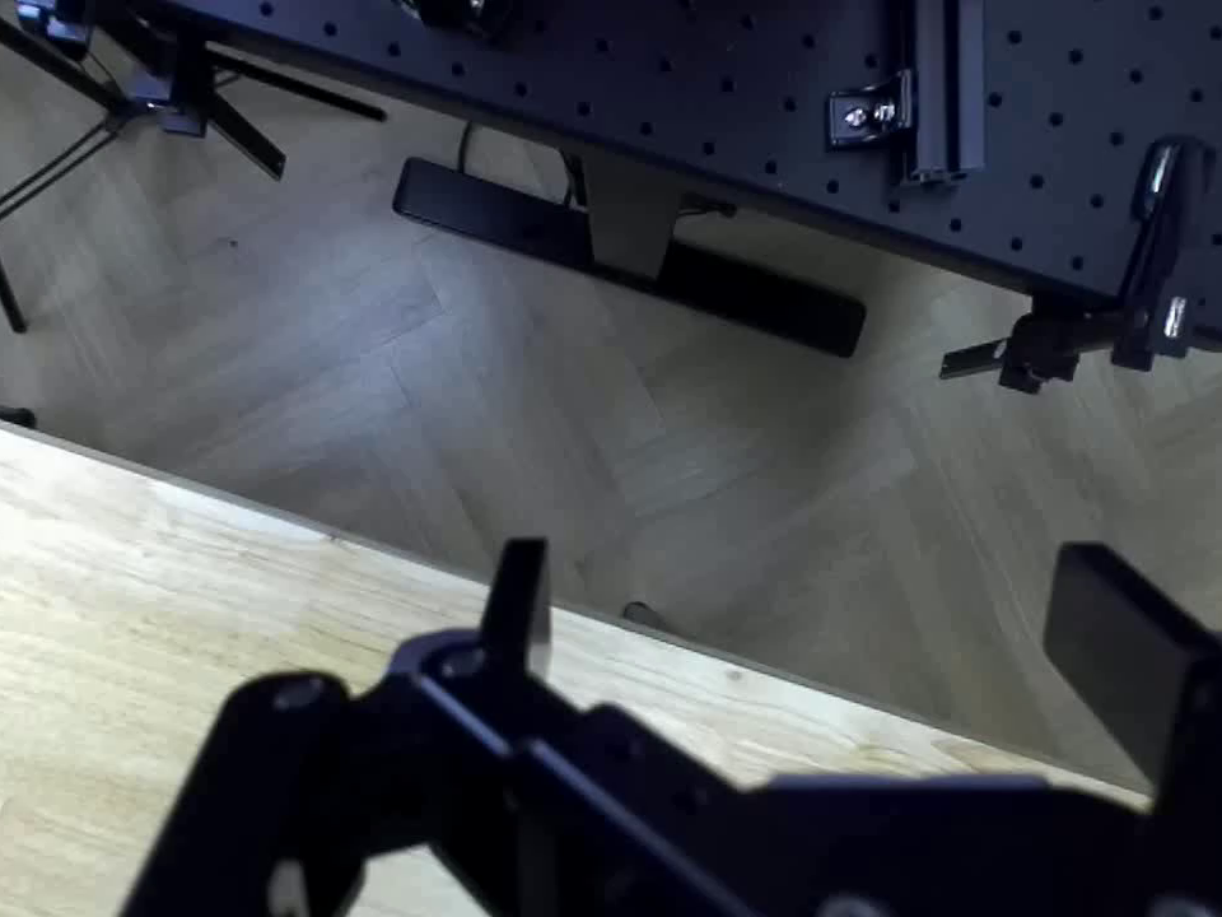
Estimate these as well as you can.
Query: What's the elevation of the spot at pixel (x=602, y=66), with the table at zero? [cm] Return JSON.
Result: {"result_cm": 5.5}
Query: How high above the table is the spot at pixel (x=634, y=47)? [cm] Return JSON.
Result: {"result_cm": 5.7}
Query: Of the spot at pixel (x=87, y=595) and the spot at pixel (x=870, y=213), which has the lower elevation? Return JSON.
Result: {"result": "spot at pixel (x=87, y=595)"}
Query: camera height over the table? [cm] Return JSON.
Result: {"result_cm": 51.0}
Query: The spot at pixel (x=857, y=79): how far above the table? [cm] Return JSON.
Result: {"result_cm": 6.3}
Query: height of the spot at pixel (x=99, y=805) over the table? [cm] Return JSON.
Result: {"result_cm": 0.0}
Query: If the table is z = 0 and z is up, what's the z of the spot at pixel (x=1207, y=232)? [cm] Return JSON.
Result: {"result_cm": 6.9}
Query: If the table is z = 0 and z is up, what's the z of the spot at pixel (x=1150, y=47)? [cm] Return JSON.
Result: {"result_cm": 6.9}
